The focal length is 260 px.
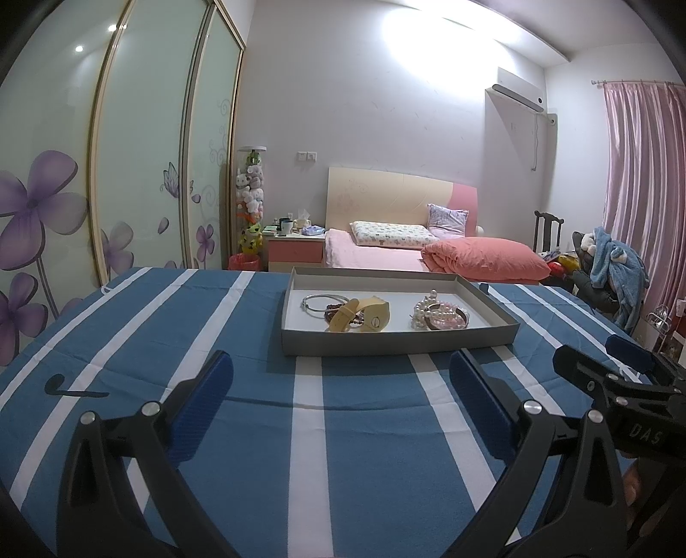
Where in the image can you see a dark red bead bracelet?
(329,315)

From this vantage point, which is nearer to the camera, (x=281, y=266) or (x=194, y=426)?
(x=194, y=426)

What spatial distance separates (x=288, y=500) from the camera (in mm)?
129

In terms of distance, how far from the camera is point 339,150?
6.901 feet

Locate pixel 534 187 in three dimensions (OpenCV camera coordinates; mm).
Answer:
(2278, -1094, 2369)

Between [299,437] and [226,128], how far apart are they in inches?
91.53

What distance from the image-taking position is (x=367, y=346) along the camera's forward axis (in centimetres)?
28.6

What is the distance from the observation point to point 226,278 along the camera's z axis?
472 mm

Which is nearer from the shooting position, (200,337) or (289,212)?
(200,337)

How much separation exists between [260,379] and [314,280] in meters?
0.242

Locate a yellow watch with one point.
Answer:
(368,315)

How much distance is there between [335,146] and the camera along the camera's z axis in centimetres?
208.6

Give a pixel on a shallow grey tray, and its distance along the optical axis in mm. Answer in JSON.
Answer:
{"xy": [398, 339], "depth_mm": 287}

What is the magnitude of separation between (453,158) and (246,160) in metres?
1.905

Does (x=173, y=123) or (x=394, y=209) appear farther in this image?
(x=394, y=209)

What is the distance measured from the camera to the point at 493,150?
219.1 cm

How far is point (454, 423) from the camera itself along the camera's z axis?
20.0 cm

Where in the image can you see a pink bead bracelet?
(449,319)

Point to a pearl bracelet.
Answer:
[426, 310]

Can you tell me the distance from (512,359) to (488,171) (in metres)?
2.675

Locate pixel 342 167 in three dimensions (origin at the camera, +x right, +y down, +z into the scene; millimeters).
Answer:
(1, -966, 2126)

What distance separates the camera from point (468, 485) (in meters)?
0.137
